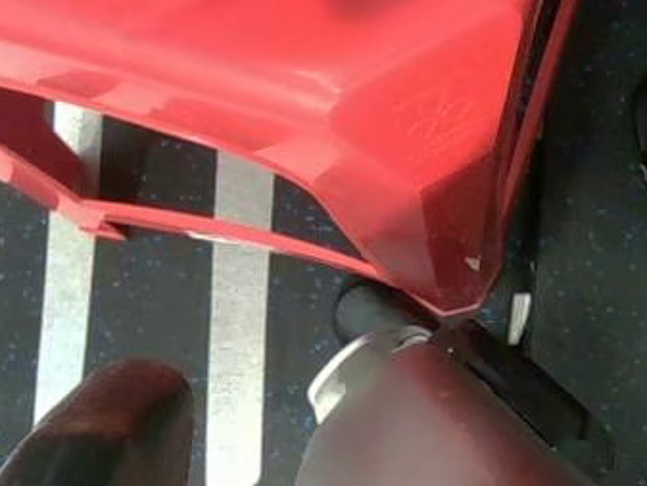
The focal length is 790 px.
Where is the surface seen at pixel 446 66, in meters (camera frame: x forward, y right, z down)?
(0.198, 0.031, -0.044)

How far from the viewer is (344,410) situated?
0.256 metres

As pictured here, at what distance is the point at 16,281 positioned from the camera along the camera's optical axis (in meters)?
0.648

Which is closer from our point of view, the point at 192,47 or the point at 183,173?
the point at 192,47

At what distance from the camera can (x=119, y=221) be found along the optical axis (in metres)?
0.618

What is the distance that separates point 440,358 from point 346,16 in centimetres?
11.2

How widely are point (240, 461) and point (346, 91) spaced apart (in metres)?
0.506

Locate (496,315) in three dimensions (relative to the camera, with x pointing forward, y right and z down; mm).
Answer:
(628, 141, 60)

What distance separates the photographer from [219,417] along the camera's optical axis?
2.114 ft

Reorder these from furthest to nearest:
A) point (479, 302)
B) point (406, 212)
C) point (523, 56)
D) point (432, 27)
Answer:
point (479, 302)
point (406, 212)
point (523, 56)
point (432, 27)

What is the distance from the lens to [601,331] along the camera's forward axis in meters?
0.618

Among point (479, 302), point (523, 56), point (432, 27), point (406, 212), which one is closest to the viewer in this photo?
point (432, 27)

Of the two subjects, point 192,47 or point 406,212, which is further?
point 406,212

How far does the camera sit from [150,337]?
0.644 m

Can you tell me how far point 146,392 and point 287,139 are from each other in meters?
0.147

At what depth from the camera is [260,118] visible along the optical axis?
0.211 metres

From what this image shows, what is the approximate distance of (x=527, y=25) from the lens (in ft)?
0.670

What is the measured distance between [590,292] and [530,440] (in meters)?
0.483

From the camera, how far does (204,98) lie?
20.8 centimetres

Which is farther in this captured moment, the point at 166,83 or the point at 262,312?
the point at 262,312

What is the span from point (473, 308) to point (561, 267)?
8.1 centimetres

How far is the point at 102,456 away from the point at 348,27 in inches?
5.66

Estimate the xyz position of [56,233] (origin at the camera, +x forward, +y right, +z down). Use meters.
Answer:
(0.646, -0.212, -0.006)
